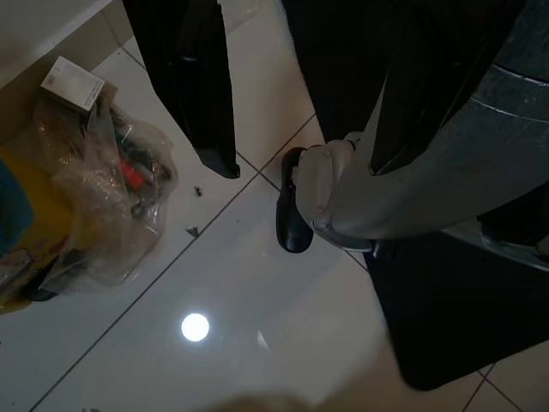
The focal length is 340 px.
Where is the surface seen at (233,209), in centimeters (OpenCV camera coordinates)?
(-7.2, -0.4, 61.2)

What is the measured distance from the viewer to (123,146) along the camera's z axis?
562 millimetres

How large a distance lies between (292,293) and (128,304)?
28.0cm

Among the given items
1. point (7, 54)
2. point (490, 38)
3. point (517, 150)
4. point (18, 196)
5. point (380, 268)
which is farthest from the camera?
point (380, 268)

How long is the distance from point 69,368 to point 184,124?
0.606m

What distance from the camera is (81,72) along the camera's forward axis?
20.81 inches

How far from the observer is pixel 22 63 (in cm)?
49.5

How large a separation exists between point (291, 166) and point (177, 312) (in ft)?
1.040

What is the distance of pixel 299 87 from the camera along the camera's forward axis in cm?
67.1

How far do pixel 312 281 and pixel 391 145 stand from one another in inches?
21.21

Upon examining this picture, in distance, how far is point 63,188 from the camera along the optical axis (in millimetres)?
447

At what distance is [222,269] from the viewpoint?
0.591 metres

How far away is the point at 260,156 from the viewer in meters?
0.640

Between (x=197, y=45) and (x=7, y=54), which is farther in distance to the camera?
(x=7, y=54)

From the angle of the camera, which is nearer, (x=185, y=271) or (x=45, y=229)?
(x=45, y=229)

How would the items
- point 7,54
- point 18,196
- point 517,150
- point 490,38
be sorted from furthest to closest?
point 7,54 → point 18,196 → point 517,150 → point 490,38

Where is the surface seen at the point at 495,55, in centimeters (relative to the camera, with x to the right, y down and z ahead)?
(4.5, -3.2, 6.7)

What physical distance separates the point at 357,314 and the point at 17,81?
0.672 metres

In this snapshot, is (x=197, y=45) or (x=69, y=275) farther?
(x=69, y=275)

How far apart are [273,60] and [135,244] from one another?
1.433ft

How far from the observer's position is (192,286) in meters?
0.577

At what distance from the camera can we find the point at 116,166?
0.522 m

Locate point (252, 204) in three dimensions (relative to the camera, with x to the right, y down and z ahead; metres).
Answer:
(-0.038, -0.014, 0.620)
